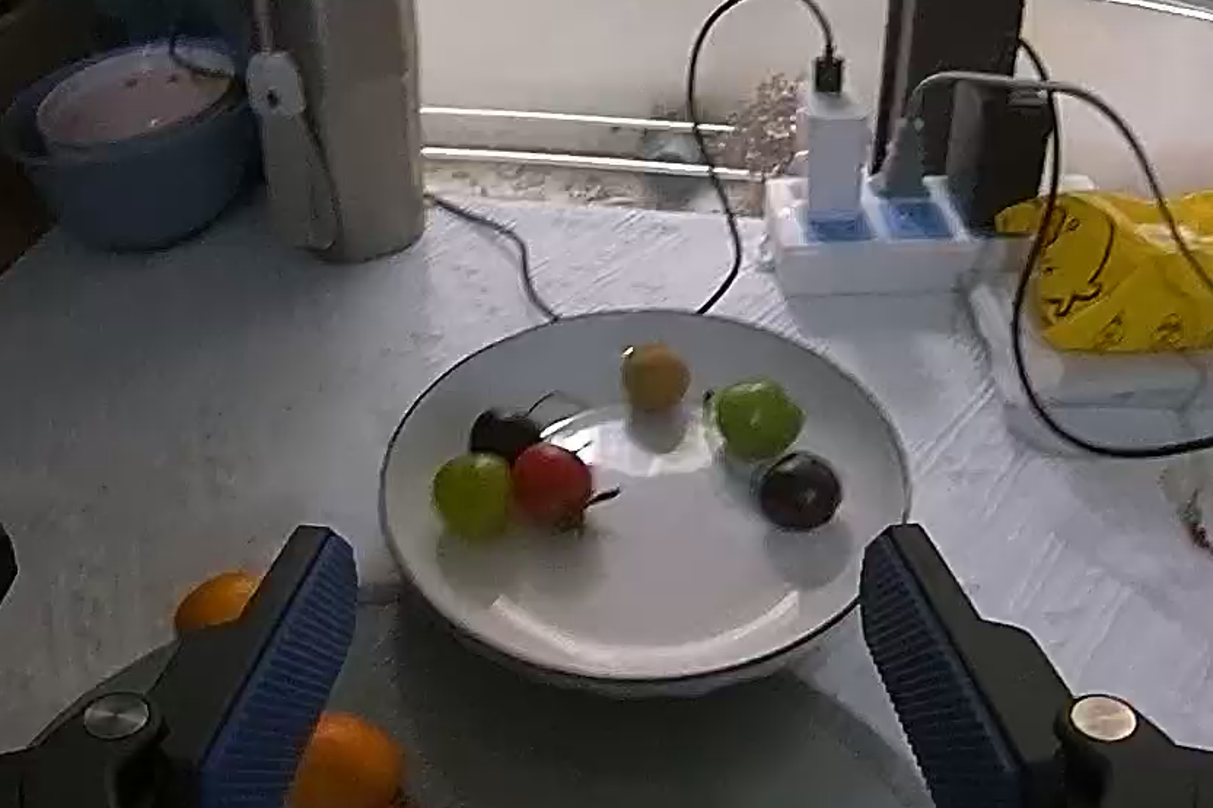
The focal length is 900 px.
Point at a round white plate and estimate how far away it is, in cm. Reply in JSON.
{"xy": [827, 601], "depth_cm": 25.8}
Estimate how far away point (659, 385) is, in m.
0.35
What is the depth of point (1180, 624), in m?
0.25
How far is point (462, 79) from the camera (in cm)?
199.8
